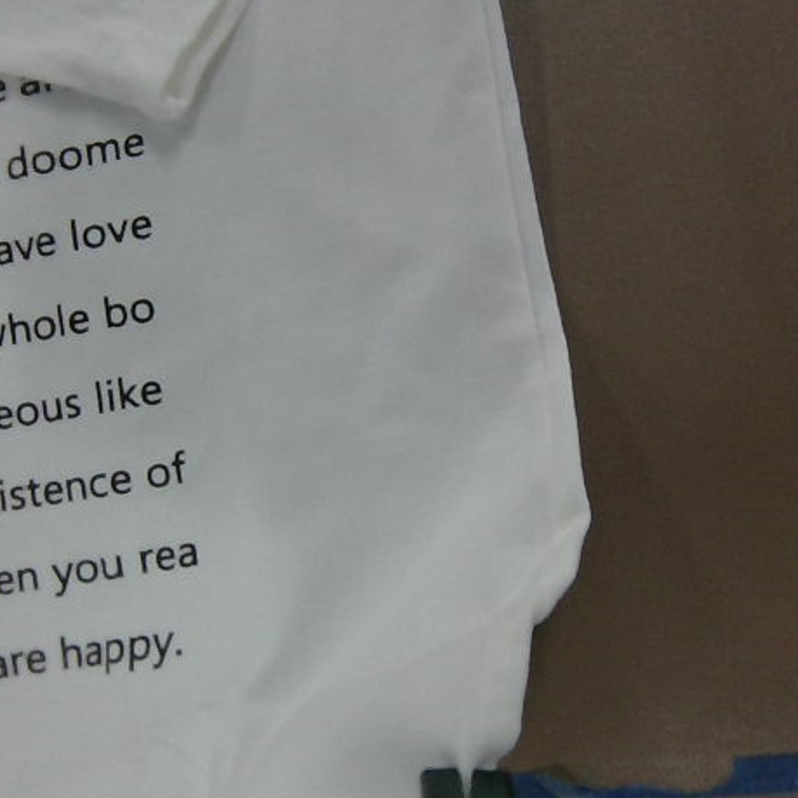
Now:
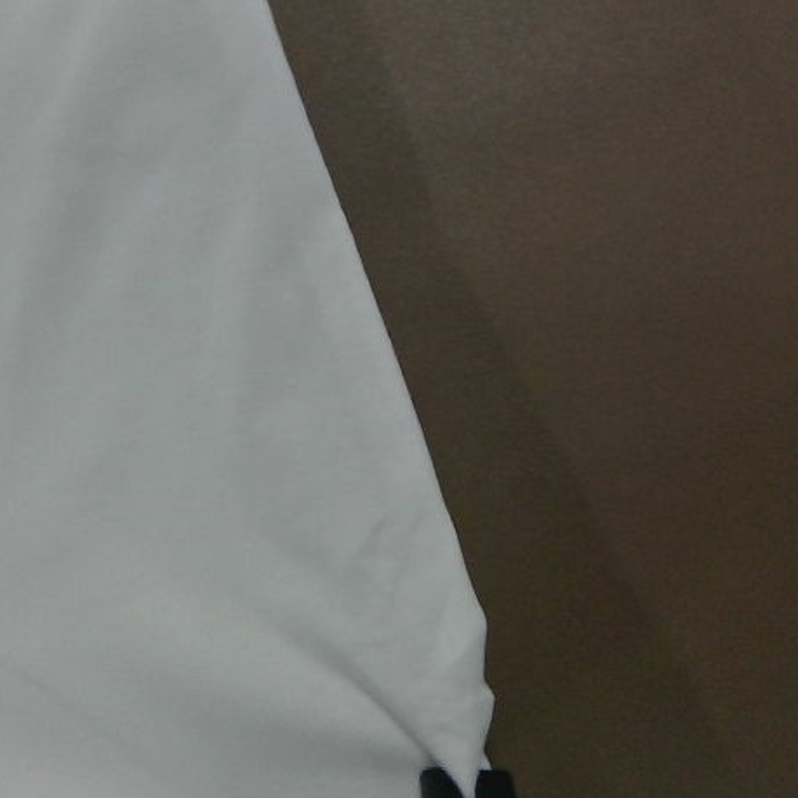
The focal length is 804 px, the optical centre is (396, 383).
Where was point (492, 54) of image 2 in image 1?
out of view
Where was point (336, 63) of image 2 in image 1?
out of view
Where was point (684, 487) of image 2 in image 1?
out of view
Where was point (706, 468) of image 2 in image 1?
out of view
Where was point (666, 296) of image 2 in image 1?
out of view
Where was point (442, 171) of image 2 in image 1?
out of view
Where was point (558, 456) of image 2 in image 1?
out of view
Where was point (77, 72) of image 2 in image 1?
out of view
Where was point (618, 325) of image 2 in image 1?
out of view
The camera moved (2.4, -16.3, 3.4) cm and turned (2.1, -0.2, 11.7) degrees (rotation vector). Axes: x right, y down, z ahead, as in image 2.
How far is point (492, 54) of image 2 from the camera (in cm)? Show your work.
Match in image 1: out of view, so can't triangulate
Depth ≈ 18.3 cm
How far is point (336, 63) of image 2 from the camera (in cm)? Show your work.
Match in image 1: out of view, so can't triangulate
Depth ≈ 18.7 cm
